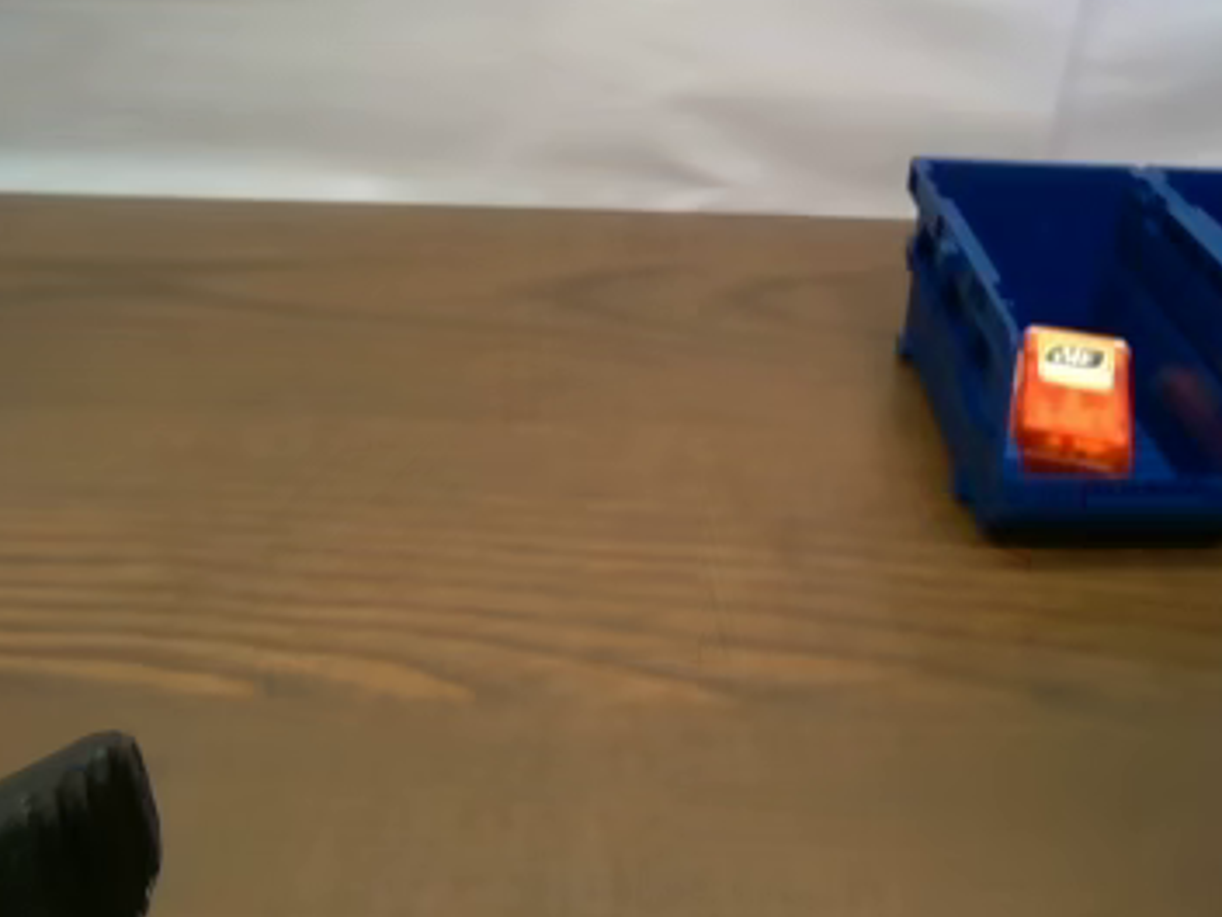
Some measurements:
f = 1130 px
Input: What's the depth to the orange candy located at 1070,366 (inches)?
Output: 15.6 in.
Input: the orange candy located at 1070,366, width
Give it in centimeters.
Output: 4.1 cm.
